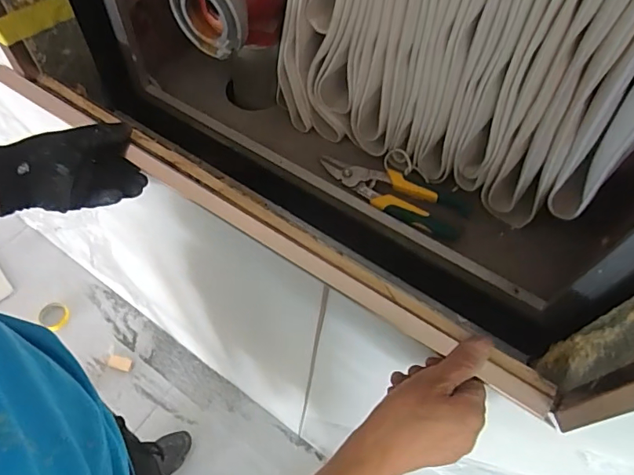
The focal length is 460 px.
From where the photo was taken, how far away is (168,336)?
1.417 m

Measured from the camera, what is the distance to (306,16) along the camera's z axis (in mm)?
557

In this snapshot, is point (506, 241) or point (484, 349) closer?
point (484, 349)

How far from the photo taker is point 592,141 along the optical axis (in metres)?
0.483

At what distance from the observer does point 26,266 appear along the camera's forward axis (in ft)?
4.612

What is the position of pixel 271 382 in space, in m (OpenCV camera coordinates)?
(-0.097, 0.302, 0.961)

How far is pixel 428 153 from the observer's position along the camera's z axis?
0.602 meters

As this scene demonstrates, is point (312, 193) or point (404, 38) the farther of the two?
point (312, 193)

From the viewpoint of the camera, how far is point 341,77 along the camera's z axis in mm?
630

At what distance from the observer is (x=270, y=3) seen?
54.1cm

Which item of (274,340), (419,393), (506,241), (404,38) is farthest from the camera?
(274,340)

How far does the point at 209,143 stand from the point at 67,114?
0.207 m

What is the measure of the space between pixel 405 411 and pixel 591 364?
14.7cm

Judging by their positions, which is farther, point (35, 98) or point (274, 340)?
point (274, 340)

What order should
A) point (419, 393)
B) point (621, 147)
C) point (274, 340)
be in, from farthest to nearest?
point (274, 340)
point (621, 147)
point (419, 393)

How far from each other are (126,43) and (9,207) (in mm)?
301

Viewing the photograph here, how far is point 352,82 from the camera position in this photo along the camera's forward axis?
58.8cm

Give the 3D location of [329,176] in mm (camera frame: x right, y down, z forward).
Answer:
(16, -81, 621)

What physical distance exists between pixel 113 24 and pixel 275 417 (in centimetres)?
106.6

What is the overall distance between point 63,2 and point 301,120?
33.1 centimetres

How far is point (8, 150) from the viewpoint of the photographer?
413 millimetres

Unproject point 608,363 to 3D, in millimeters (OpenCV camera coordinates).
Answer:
(205, 89, 344)

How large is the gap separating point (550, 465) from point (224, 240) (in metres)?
0.396
